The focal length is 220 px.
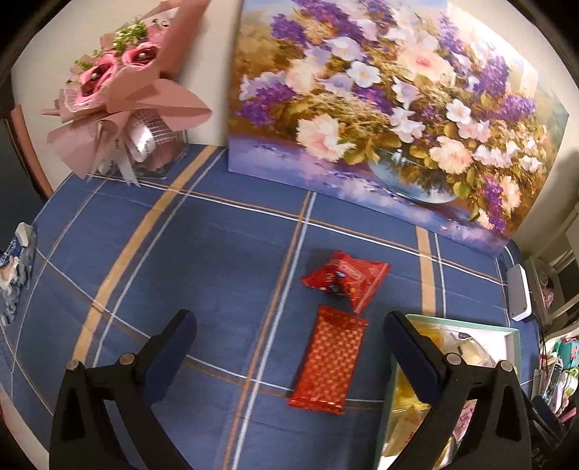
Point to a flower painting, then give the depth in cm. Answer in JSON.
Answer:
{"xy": [380, 109], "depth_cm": 24.0}

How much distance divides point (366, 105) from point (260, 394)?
14.62 inches

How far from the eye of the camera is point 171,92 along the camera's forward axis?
20.8cm

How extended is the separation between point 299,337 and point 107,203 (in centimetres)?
40.0

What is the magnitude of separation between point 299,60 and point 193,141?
11.68 inches

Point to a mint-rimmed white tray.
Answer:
[516, 336]

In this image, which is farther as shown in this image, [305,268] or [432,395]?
[305,268]

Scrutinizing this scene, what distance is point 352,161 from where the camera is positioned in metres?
0.31

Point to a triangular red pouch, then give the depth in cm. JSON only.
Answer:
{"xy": [346, 279], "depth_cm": 22.2}

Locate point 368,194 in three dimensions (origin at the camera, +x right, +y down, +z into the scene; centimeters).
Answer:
(13.0, -8.7, 33.6)

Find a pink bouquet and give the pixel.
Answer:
(123, 94)

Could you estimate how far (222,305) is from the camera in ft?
0.79

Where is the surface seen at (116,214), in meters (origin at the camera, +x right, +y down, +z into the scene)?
(-0.295, -0.057, 0.293)

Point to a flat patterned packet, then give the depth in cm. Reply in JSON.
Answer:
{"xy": [331, 363], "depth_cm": 20.6}

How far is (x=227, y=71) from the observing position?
0.950 feet

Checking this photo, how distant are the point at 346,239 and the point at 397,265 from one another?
8.7 centimetres

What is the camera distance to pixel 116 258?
0.25 meters

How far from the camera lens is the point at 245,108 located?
28.4cm

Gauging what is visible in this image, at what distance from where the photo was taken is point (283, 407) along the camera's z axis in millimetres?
184

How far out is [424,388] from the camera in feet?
0.20

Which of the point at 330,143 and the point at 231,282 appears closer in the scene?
the point at 231,282

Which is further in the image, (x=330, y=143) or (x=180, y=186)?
(x=180, y=186)
